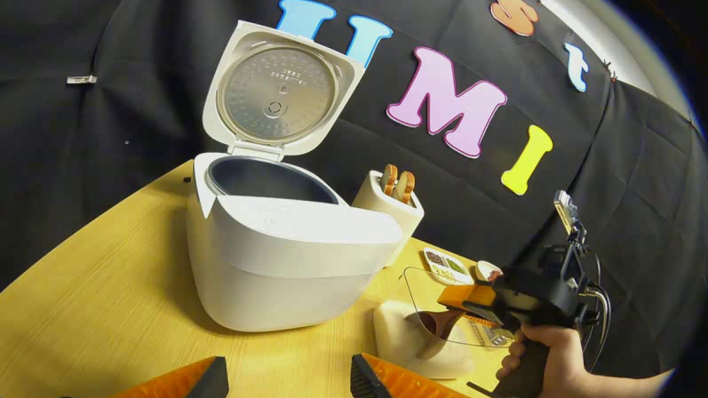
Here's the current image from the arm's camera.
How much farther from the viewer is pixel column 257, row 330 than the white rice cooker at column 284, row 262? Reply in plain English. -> Depth difference is 1.7 inches.
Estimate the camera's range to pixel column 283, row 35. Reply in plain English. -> The depth is 13.7 inches.
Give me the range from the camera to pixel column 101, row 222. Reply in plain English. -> 13.4 inches, roughly.
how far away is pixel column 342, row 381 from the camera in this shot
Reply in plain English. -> Close to 11.3 inches.
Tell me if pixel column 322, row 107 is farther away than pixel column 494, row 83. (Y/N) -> N
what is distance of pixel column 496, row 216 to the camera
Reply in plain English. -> That's 38.4 inches.
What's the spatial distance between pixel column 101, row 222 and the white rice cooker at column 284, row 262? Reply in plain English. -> Looks like 14.9 inches.
